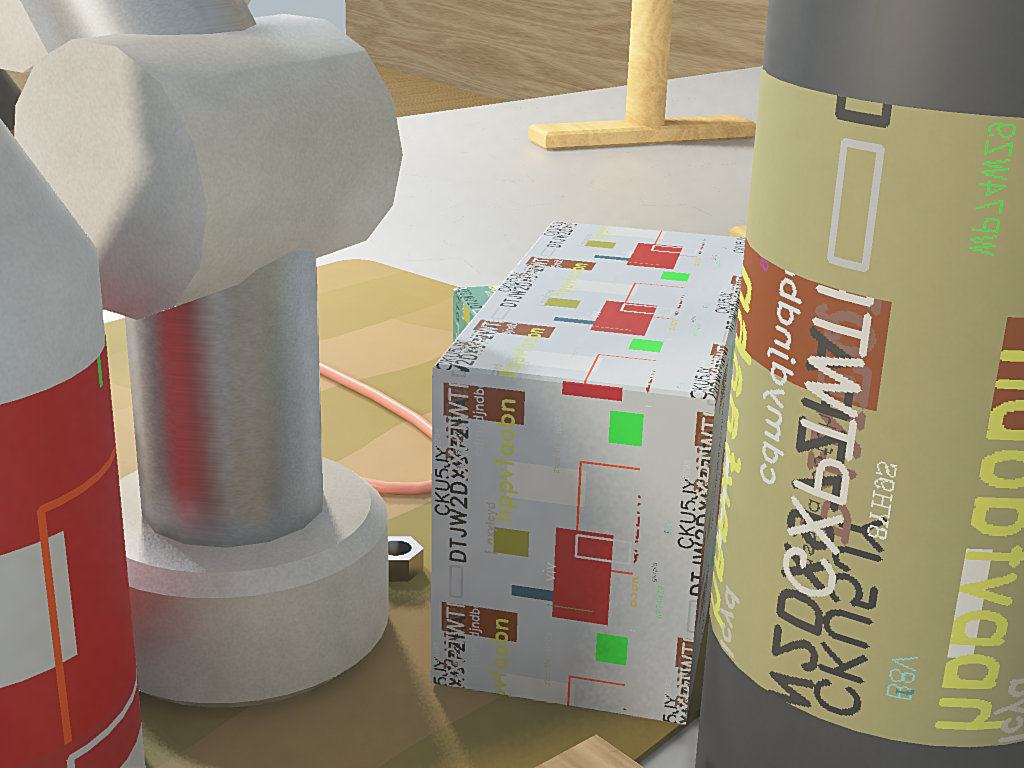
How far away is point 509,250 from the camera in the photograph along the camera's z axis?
2.151 feet

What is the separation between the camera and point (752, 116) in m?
1.010

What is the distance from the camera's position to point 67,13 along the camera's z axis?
0.877ft

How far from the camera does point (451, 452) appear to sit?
0.287 metres

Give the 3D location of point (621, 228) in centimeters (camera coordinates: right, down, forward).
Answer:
(3.2, -4.5, 38.6)

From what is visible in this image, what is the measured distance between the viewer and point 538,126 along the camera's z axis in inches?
34.99

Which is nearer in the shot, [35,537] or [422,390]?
[35,537]

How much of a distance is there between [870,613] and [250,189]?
0.458ft

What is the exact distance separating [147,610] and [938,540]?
0.167 metres

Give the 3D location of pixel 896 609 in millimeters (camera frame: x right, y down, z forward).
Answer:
(65, 38, 226)

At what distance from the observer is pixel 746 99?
1079 millimetres

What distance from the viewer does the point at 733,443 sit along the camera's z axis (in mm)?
249

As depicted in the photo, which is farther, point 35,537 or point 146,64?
point 146,64

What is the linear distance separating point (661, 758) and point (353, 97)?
158 mm

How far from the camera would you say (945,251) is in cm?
20.2

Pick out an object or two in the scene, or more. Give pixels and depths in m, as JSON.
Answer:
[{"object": "nut", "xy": [404, 559], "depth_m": 0.351}]

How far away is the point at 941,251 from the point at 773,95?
0.041m

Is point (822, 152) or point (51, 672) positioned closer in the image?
point (822, 152)
